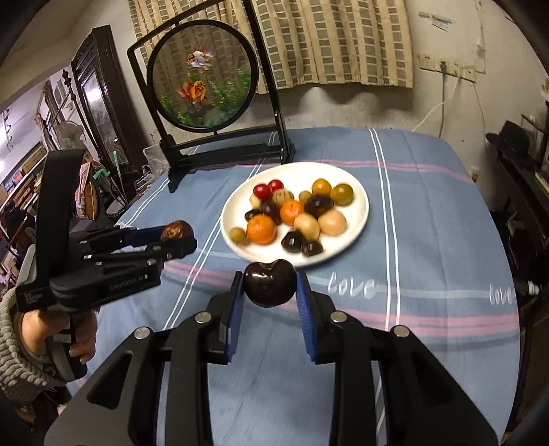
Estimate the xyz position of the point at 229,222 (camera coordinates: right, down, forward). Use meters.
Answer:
(-0.075, -0.003, 0.371)

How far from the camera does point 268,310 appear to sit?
26.4 centimetres

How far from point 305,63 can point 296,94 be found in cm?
18.8

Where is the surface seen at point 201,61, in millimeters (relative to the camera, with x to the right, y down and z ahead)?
(-159, -365, 350)

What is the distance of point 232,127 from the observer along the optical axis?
117.9cm

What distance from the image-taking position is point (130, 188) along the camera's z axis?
59.55 inches

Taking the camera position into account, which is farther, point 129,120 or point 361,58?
point 129,120

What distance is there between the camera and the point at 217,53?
0.332 meters

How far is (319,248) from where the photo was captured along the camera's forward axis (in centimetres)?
27.9

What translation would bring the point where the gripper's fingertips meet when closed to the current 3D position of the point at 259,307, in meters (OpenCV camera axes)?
(-0.017, 0.077, 0.141)

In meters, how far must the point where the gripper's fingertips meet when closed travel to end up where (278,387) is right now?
0.160

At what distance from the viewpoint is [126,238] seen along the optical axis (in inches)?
7.05

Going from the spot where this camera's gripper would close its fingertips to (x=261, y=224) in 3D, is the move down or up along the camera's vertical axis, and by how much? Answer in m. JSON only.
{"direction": "up", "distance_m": 0.036}

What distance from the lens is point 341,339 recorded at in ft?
0.212

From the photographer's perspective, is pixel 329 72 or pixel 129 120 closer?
pixel 329 72

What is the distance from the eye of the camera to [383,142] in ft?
1.494

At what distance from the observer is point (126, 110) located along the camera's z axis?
1112mm

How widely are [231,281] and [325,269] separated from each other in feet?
0.469

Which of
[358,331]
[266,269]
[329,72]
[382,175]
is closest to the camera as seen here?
[358,331]

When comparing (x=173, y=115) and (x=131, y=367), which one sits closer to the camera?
(x=131, y=367)

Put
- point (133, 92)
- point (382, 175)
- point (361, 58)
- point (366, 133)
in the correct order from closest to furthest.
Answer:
point (382, 175) → point (366, 133) → point (361, 58) → point (133, 92)

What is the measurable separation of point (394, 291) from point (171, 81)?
623 mm

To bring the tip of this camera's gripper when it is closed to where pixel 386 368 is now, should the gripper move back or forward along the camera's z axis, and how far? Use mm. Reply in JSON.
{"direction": "back", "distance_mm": 76}

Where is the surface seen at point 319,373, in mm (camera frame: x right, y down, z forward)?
(53, 167, 188)

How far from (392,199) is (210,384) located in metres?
0.402

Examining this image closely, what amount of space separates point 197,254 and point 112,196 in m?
2.106

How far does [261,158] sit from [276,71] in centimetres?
53.7
